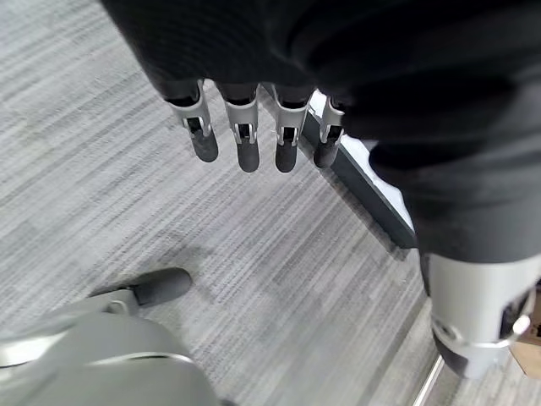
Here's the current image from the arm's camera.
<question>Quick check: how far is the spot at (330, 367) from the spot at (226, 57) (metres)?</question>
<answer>approx. 0.647 m</answer>
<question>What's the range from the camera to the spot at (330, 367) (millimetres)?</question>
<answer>approx. 583 mm</answer>
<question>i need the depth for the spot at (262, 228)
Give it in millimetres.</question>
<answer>approx. 584 mm</answer>
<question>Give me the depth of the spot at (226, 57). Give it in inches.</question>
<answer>approx. 2.7 in</answer>
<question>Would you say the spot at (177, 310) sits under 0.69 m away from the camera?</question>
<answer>yes</answer>
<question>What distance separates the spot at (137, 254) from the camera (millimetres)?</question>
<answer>approx. 500 mm</answer>
